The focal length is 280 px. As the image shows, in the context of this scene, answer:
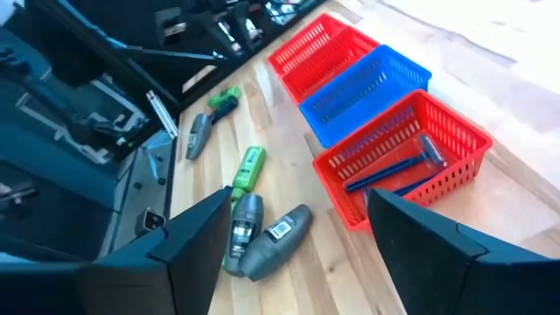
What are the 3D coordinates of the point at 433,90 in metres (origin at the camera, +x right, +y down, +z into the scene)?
(0.208, -0.091, 0.382)

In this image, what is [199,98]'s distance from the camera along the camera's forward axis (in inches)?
33.00

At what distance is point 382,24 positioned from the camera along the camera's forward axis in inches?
21.04

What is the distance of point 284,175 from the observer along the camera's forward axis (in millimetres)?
450

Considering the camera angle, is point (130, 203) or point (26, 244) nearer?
point (26, 244)

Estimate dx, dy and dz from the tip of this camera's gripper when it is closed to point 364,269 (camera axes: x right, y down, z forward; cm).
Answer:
(7.9, 10.0, 19.1)

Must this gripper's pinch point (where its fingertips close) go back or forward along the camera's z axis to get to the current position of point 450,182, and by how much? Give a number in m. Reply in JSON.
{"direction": "forward", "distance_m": 0.165}

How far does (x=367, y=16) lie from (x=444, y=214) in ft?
1.497

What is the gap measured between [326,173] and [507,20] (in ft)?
1.071

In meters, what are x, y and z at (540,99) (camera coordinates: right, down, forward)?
(0.277, -0.062, 0.300)

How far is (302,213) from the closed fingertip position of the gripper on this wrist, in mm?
262

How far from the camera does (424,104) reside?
12.74 inches

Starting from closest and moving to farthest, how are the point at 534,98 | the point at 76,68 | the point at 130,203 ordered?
the point at 534,98
the point at 76,68
the point at 130,203

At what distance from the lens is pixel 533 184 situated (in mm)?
260

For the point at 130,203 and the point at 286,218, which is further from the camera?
the point at 130,203

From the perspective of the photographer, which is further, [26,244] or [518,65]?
[26,244]

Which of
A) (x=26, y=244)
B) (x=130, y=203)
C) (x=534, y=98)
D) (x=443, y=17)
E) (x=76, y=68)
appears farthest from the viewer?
(x=130, y=203)

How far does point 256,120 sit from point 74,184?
264.0cm

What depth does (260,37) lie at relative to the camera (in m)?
0.779

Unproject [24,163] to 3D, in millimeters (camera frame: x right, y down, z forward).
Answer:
(-2065, 43, 2264)

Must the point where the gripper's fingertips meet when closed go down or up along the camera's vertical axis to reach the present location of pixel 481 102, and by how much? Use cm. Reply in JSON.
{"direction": "up", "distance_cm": 8.4}

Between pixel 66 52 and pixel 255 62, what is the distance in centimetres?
46.3

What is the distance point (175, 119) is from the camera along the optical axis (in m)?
0.843

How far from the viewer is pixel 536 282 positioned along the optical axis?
45 mm

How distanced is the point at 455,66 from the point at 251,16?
0.549 m

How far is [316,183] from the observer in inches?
15.94

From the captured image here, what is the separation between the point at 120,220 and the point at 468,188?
9.075 feet
